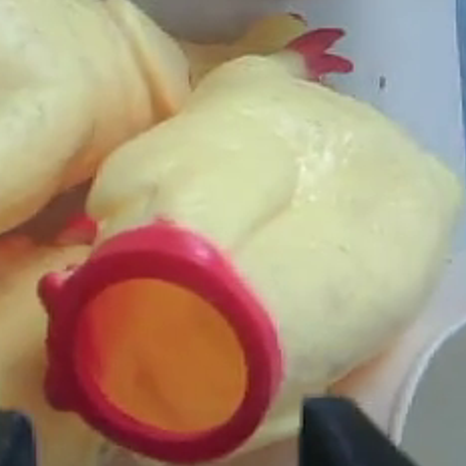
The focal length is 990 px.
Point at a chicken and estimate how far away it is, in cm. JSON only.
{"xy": [276, 223], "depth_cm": 20.8}
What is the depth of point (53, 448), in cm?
23.9
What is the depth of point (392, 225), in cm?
23.0
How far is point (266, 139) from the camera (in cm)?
22.0
